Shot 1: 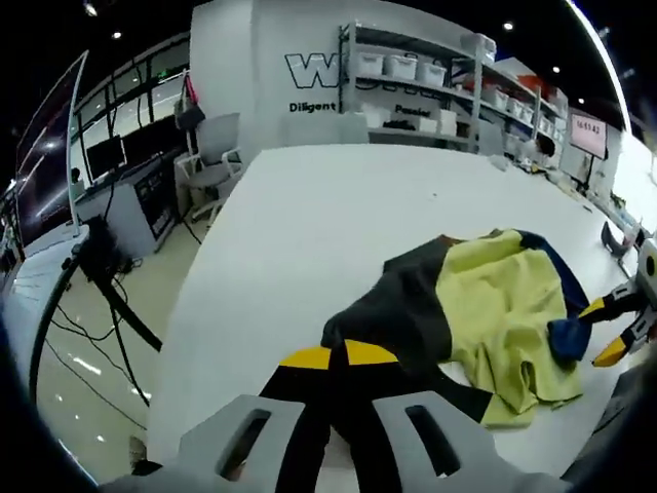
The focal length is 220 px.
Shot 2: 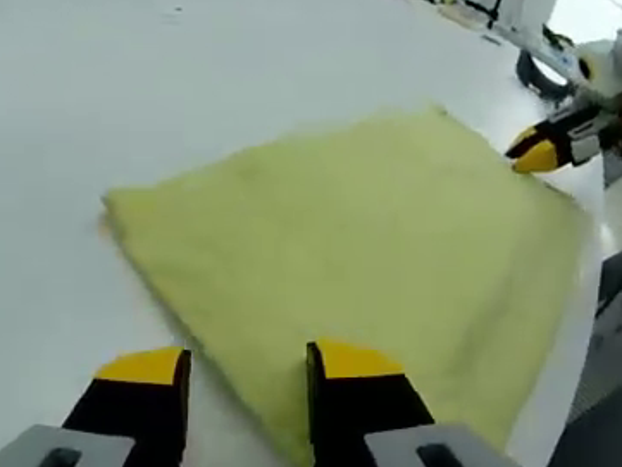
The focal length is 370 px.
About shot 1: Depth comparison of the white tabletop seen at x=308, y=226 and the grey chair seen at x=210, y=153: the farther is the grey chair.
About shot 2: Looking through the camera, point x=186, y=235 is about 17.3 cm away.
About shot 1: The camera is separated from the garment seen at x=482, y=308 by 20.6 cm.
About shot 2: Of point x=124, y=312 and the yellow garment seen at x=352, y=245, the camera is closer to point x=124, y=312.
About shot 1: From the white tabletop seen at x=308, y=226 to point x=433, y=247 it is 20.1 cm.
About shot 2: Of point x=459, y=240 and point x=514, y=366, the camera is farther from point x=459, y=240.
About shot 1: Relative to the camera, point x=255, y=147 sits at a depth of 210.6 cm.
